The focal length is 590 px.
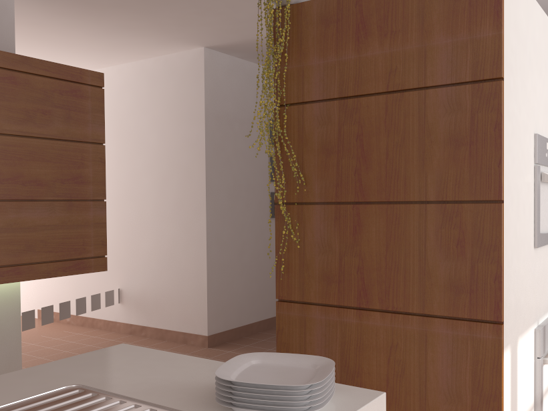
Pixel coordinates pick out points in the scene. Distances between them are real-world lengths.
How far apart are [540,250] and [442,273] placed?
68 centimetres

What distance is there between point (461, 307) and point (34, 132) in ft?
7.81

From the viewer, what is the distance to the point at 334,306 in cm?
232

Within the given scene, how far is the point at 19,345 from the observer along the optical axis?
351 cm

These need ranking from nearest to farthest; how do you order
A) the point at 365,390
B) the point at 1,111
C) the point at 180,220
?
the point at 365,390 → the point at 1,111 → the point at 180,220

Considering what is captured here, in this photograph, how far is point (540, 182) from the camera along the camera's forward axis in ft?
7.98

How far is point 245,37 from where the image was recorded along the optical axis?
464cm

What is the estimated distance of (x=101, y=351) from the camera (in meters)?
1.62

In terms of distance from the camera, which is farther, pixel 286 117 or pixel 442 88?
pixel 286 117

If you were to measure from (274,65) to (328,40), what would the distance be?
26 centimetres

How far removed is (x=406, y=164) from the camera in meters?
2.13

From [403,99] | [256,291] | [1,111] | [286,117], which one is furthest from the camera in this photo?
[256,291]

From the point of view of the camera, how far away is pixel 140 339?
5.25 meters

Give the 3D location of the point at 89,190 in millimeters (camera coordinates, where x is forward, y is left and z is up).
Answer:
(3493, 1089, 91)

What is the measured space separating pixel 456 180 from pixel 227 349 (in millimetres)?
3269

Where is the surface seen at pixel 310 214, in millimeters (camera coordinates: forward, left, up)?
(2358, -145, -38)

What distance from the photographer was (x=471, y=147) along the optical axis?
200cm

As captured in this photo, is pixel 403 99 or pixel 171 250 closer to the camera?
pixel 403 99

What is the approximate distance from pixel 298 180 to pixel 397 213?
0.44m

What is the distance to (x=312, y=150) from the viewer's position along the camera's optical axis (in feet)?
7.71

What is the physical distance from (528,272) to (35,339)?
4.43m

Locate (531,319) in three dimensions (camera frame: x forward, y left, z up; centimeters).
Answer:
(234, -101, -45)

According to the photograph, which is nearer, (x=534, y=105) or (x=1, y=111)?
(x=534, y=105)
